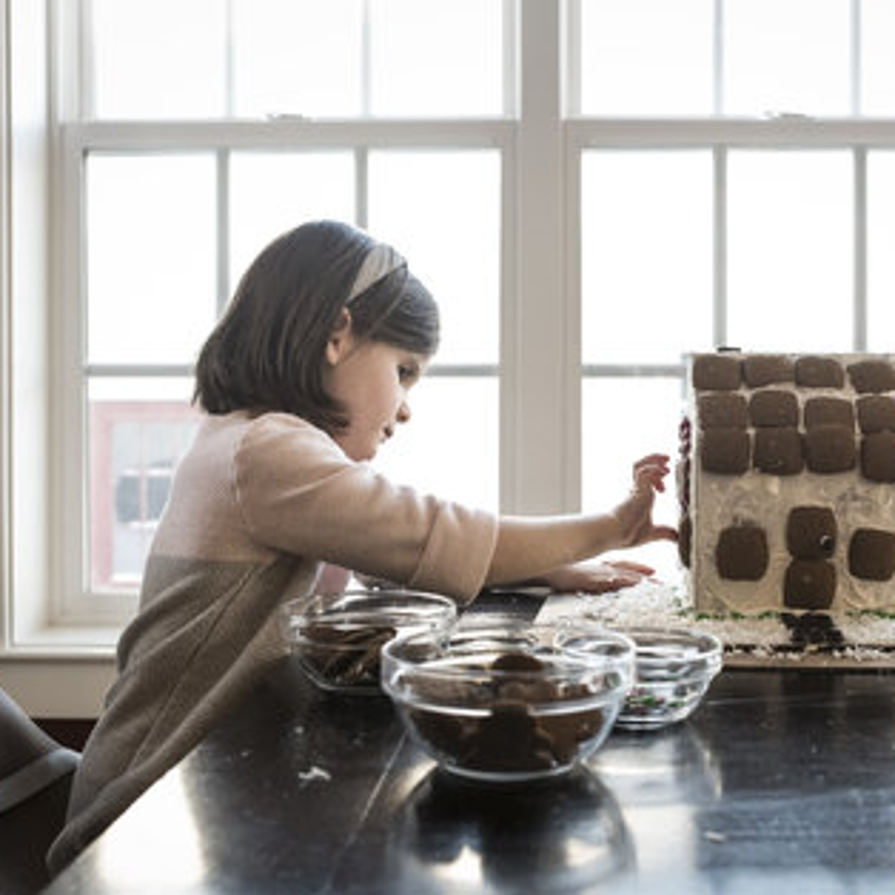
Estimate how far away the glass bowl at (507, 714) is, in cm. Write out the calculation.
Edge pixels: (381, 687), (632, 687)
Actual span ≈ 13.8 cm
Apparent span = 632 − 381 = 251 px
Focal length ≈ 1260 px
Distance from the camera = focal length × actual span / apparent span = 1260 × 13.8 / 251 = 69.3 cm
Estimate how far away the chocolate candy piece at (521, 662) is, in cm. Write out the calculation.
Edge pixels: (490, 663), (545, 663)
Actual span ≈ 3.2 cm
Apparent span = 545 − 490 = 55 px
Distance from the camera = focal length × actual span / apparent span = 1260 × 3.2 / 55 = 73.3 cm
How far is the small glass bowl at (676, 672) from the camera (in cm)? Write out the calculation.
Edge pixels: (616, 725), (721, 642)
Actual span ≈ 8.7 cm
Apparent span = √((721 − 616)² + (725 − 642)²) = 134 px
Distance from the camera = focal length × actual span / apparent span = 1260 × 8.7 / 134 = 81.8 cm
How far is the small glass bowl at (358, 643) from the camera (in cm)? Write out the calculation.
Edge pixels: (287, 620), (455, 619)
Actual span ≈ 12.6 cm
Apparent span = √((455 − 287)² + (620 − 619)²) = 168 px
Distance from the camera = focal length × actual span / apparent span = 1260 × 12.6 / 168 = 94.5 cm
